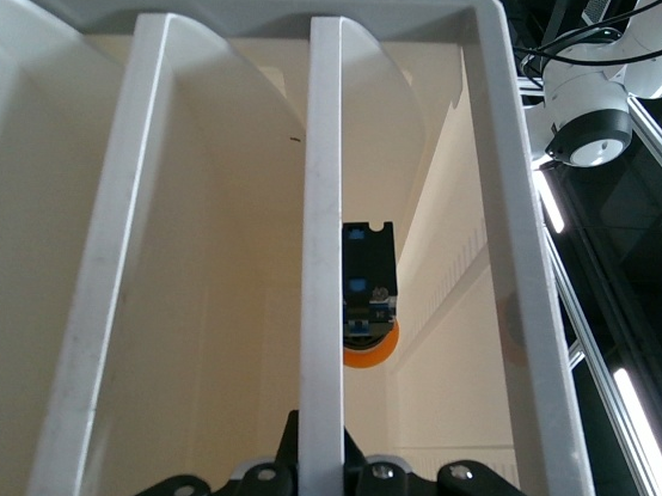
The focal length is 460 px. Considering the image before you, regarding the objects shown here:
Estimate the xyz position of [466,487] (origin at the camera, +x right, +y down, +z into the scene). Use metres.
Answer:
(0.030, 0.053, 0.100)

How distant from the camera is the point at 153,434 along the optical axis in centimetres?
16.9

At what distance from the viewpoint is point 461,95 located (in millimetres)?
219

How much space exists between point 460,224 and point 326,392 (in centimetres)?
13.0

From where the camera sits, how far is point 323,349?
0.429 feet

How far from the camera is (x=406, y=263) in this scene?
335mm

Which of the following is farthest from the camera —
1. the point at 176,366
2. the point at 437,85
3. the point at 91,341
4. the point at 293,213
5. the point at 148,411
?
the point at 293,213

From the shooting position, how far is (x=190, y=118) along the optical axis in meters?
0.215

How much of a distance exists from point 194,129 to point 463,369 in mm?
169

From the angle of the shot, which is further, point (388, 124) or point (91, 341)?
point (388, 124)

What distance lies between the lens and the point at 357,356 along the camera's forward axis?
21.2 cm

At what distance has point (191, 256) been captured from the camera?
0.712ft

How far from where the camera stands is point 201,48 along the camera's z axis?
19.5 centimetres

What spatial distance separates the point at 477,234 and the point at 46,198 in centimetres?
19.2

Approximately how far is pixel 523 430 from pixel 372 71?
0.154m

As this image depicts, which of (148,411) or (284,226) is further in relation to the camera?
(284,226)

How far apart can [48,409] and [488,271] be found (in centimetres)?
15.4

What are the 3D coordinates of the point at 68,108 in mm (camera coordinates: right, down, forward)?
(-122, -65, 220)

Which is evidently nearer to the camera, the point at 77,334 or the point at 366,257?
the point at 77,334

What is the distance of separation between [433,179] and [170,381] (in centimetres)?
17.3

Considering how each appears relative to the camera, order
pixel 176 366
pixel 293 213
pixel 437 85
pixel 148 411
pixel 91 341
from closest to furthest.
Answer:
pixel 91 341 → pixel 148 411 → pixel 176 366 → pixel 437 85 → pixel 293 213

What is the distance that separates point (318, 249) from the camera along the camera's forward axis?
14.4 centimetres

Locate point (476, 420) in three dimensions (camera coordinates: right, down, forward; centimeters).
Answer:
(6.1, 7.2, 19.0)
